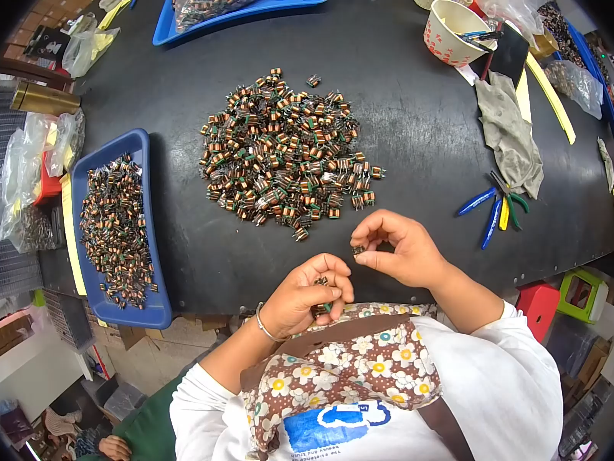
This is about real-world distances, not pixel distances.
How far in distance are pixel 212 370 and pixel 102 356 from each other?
1922 mm

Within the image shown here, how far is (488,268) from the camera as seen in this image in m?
0.308

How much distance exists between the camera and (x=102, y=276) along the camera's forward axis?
0.335 m

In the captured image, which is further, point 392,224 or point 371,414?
point 392,224

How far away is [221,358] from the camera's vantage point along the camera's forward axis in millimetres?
264

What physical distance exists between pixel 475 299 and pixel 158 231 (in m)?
0.484

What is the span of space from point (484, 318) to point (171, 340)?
1486mm

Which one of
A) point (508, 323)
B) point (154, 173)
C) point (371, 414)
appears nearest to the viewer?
point (371, 414)

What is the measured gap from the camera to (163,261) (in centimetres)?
33.9

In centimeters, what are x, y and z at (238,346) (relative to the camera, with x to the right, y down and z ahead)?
(-8.9, 15.0, 26.9)

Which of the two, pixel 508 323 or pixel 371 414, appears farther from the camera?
pixel 508 323

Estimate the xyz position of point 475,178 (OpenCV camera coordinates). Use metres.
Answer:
(0.265, -0.086, 0.296)

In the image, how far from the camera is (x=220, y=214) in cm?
32.6

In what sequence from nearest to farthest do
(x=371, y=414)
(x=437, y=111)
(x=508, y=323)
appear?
(x=371, y=414) → (x=508, y=323) → (x=437, y=111)

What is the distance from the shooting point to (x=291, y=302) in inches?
9.84

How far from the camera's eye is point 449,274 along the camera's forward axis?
238mm

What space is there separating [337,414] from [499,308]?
0.265 metres

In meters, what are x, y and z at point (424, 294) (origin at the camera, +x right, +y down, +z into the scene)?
(0.185, 0.099, 0.327)

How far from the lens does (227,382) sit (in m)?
0.247

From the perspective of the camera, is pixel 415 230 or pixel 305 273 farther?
pixel 305 273

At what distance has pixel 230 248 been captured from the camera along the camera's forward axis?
331 mm

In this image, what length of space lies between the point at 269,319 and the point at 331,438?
160 millimetres

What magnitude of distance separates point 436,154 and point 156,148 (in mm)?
442
